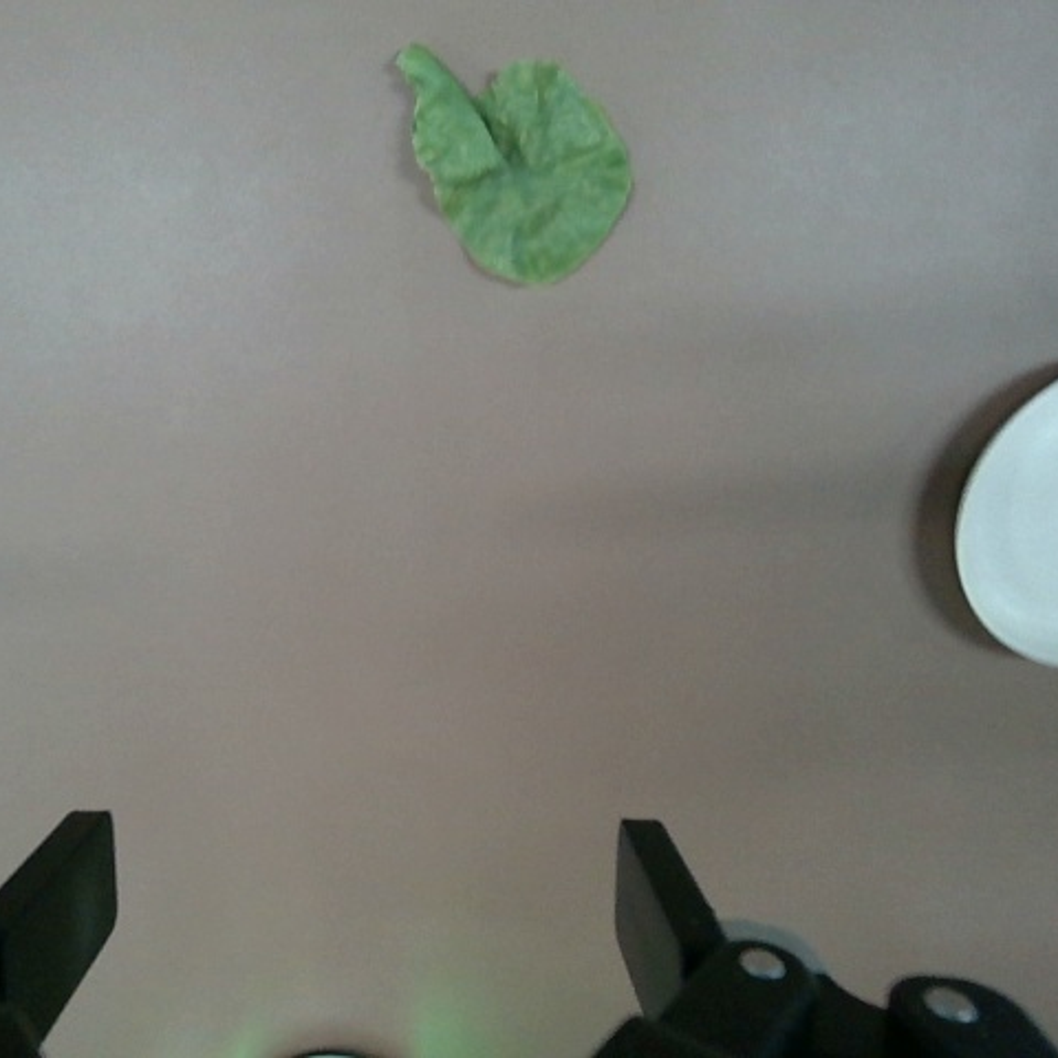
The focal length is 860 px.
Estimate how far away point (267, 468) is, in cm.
53.7
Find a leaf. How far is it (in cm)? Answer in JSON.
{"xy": [525, 159], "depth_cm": 47.9}
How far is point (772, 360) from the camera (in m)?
0.512
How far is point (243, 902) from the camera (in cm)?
63.3
